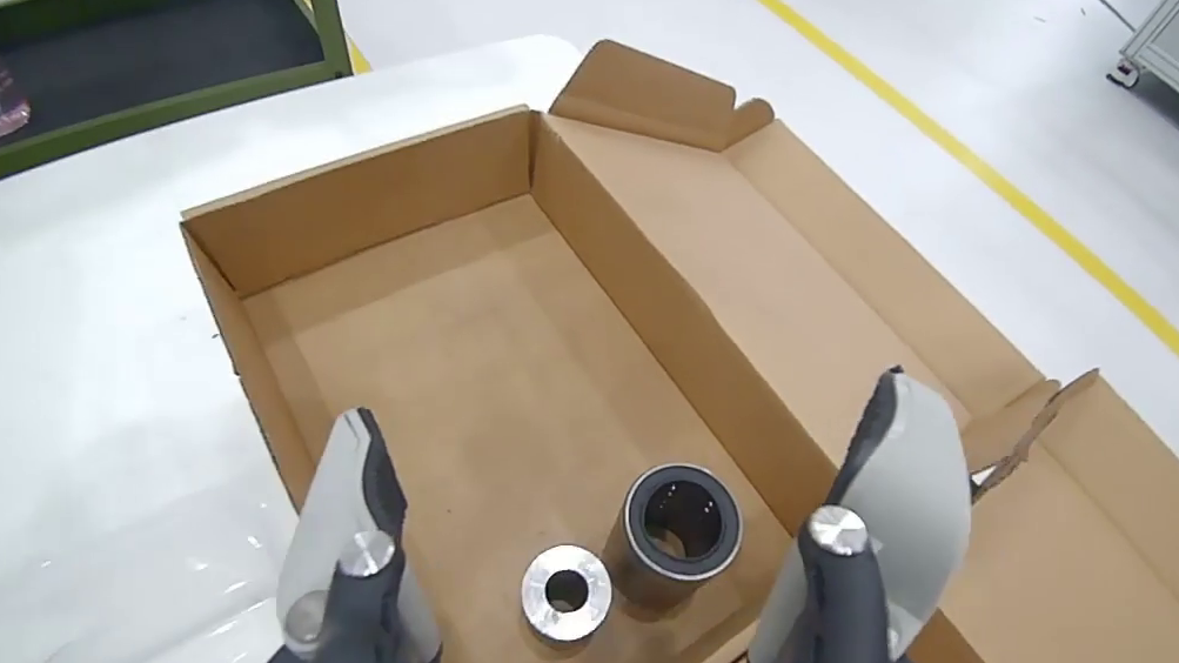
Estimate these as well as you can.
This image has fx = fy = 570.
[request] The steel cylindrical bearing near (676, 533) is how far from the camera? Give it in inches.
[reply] It's roughly 11 in from the lens.
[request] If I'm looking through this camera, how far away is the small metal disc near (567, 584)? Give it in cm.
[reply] Approximately 25 cm.
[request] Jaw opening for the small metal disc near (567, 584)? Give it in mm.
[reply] Best guess: 38 mm.
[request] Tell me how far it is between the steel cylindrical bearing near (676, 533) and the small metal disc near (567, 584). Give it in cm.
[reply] Estimated: 6 cm.
